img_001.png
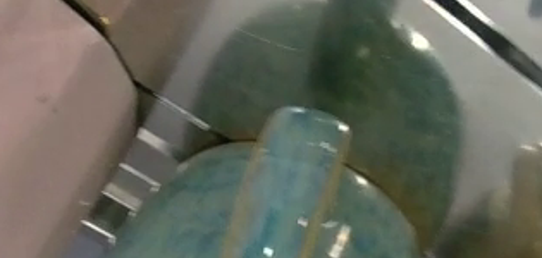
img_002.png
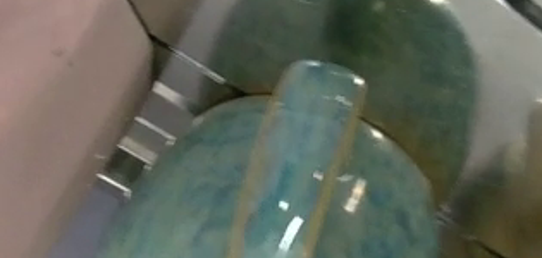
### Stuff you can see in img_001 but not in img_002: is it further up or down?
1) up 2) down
1) up

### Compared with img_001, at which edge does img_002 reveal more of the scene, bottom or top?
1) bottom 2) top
1) bottom

